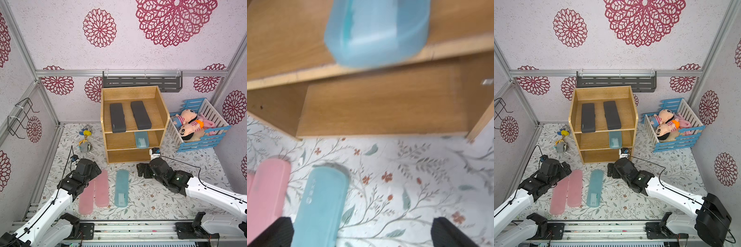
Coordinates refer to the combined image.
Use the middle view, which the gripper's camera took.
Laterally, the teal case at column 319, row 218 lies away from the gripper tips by 7.0 centimetres to the left.
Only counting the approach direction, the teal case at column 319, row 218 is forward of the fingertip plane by 11.1 centimetres.
